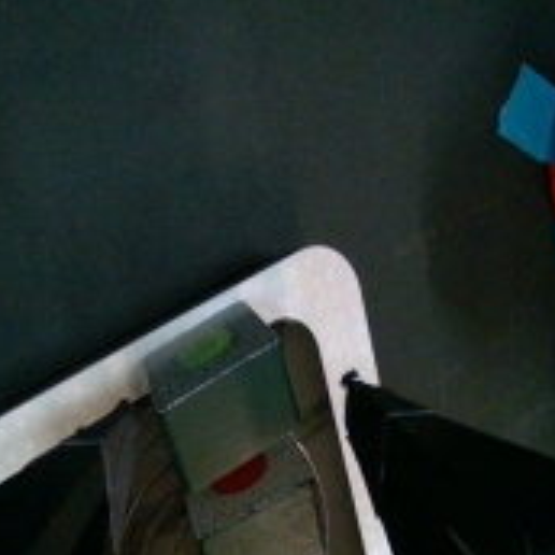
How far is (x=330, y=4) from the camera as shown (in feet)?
0.698

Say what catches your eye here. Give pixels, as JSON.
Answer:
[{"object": "white tray", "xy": [66, 430]}]

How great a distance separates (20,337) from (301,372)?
0.357 feet

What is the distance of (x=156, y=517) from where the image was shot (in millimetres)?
175

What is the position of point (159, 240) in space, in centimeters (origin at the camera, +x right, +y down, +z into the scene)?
(-4.7, -1.1, 20.1)

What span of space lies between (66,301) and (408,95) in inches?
6.19

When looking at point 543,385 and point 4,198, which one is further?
point 543,385

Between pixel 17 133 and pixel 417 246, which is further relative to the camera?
pixel 417 246

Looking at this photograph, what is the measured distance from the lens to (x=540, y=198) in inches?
10.16

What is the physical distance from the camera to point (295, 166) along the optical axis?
0.709 feet

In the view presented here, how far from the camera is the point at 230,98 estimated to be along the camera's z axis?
204mm

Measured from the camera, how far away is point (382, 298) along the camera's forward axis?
23.7cm

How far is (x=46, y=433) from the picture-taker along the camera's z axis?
156mm

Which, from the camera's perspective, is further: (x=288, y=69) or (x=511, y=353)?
(x=511, y=353)

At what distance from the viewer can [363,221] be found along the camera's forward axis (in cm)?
22.9

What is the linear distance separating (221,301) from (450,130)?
0.418 feet

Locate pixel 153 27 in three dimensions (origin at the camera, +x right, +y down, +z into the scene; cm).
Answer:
(-4.7, -7.0, 19.1)

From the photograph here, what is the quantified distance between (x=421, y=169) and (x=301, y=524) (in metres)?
0.136
